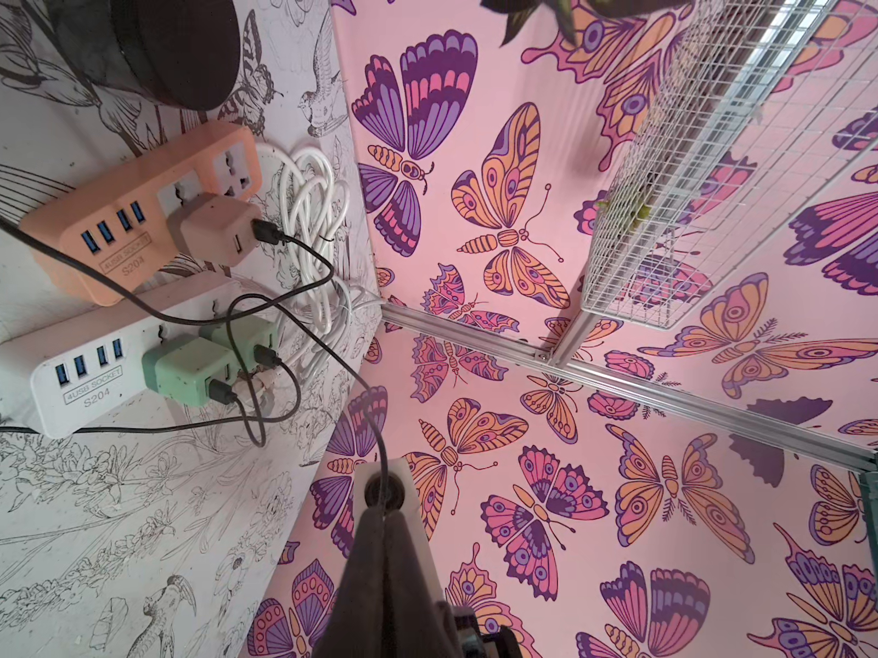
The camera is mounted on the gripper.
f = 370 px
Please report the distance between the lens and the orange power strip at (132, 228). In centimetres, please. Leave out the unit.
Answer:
21.8
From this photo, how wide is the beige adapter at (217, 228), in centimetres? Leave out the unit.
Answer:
5.3
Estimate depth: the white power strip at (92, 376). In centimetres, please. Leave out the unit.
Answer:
21.9
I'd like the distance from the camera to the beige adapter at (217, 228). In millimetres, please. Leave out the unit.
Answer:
228
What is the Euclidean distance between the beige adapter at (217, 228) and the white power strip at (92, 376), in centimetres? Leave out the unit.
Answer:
11.0
